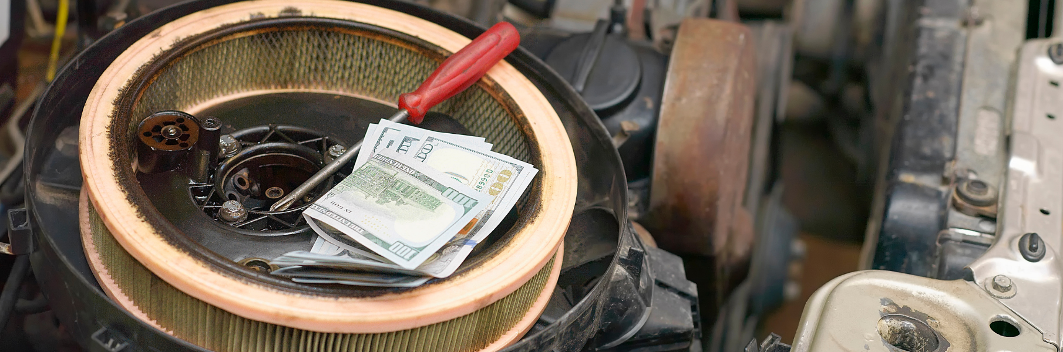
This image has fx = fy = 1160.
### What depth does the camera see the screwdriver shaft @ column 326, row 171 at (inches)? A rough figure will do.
~24 inches

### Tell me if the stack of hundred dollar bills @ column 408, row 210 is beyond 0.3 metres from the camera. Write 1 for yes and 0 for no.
1

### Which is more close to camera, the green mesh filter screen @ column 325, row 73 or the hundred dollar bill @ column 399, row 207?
the hundred dollar bill

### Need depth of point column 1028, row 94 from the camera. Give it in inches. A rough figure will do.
~30 inches

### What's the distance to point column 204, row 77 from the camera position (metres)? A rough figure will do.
~0.66 metres

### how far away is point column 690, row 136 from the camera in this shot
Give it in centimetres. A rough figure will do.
~72 centimetres

